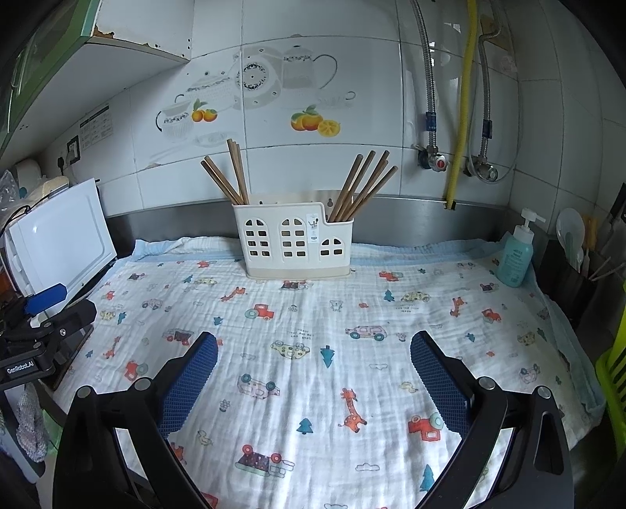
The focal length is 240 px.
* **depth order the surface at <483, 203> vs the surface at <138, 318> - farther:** surface at <483, 203>
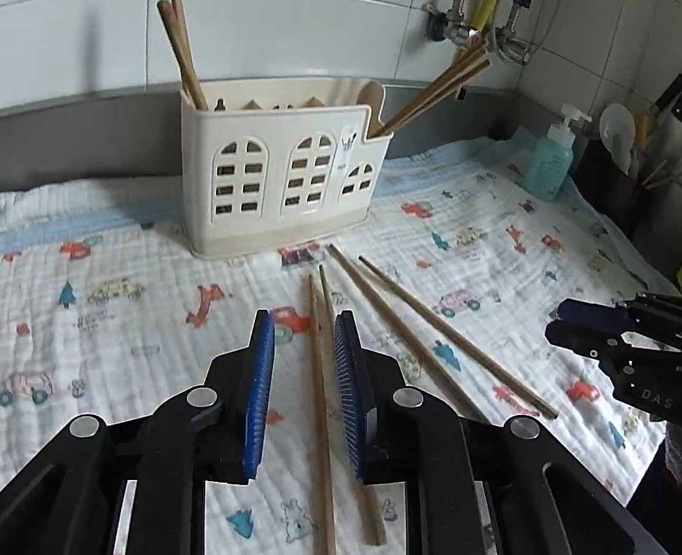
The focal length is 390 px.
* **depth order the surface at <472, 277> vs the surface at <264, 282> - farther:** surface at <472, 277>
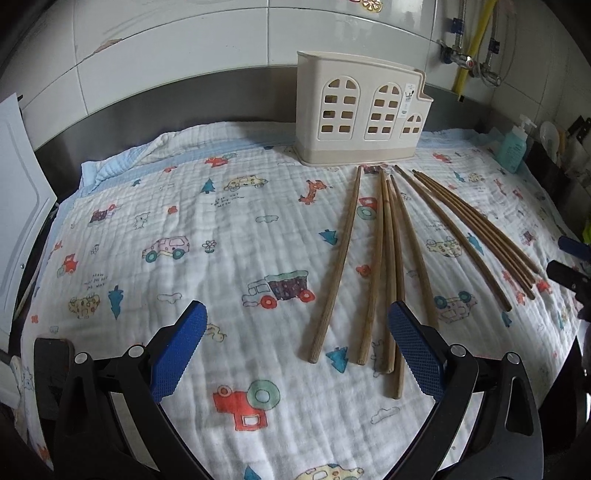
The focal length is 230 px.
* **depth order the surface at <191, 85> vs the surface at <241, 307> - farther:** surface at <191, 85>
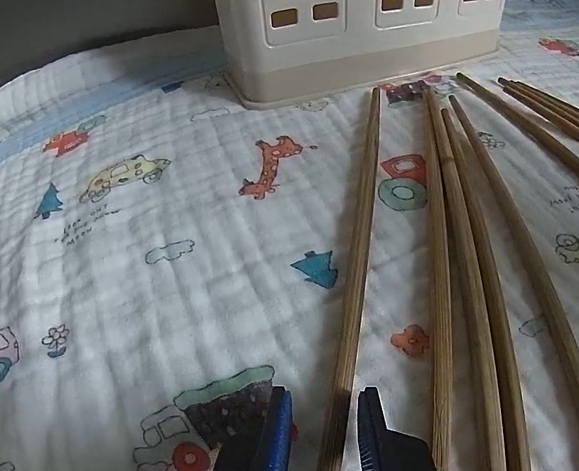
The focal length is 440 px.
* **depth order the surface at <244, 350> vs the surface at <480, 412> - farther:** surface at <244, 350>
